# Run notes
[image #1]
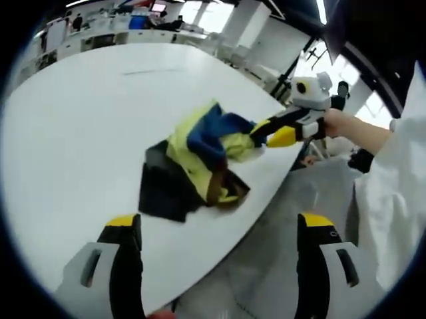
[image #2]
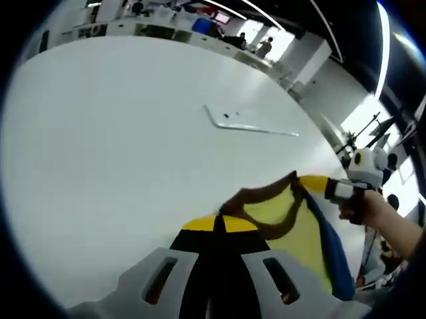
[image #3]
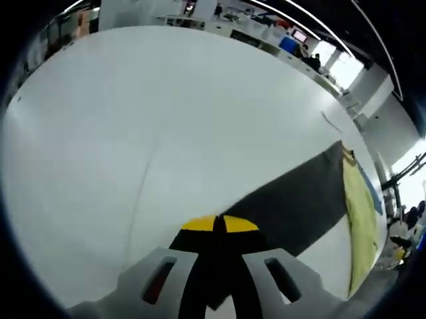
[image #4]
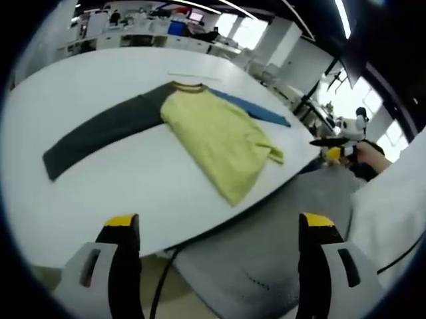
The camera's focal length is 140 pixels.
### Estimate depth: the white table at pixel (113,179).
0.187m

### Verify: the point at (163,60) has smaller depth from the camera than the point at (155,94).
no

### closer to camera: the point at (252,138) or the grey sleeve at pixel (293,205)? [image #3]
the grey sleeve at pixel (293,205)

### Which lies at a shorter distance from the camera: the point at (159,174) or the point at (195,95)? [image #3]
the point at (159,174)

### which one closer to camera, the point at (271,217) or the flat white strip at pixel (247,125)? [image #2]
the point at (271,217)

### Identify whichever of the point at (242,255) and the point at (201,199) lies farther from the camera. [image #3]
the point at (201,199)

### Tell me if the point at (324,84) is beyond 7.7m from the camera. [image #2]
no

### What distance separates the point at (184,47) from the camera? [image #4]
1.822m

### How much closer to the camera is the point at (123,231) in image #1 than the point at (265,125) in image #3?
0.159m

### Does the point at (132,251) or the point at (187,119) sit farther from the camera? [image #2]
the point at (187,119)

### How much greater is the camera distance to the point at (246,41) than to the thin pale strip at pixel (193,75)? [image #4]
3.578m

